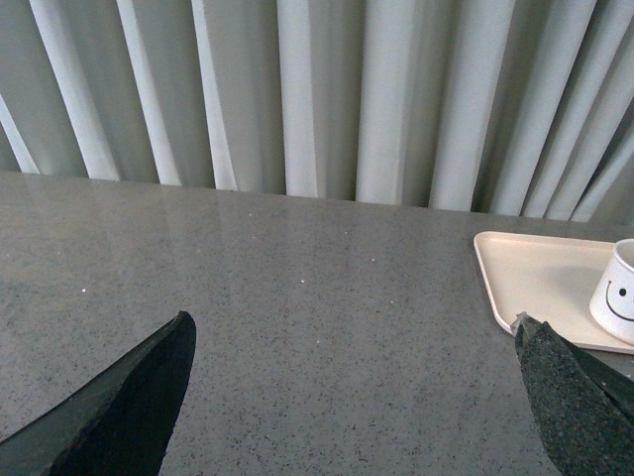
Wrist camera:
> Where does the mug sit, left or right, with respect to the gripper?
The answer is right.
> The mug — depth? (Unit: inches)
Roughly 16.3 inches from the viewpoint.
